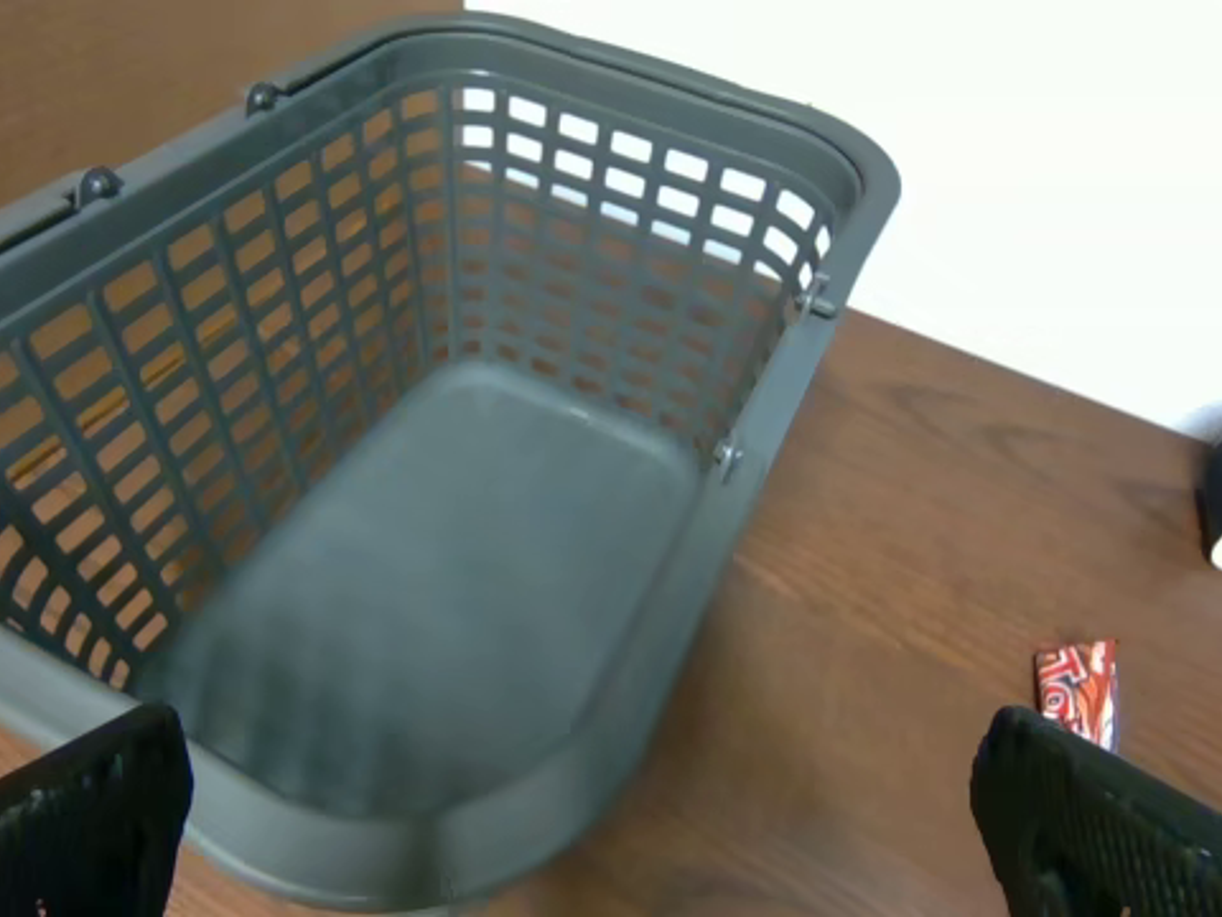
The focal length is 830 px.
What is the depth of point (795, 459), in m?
0.644
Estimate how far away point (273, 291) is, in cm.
45.2
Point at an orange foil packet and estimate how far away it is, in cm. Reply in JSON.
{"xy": [1075, 676], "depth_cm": 50.5}
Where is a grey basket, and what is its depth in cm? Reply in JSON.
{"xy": [306, 419], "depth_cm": 52.1}
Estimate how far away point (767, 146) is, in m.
0.453
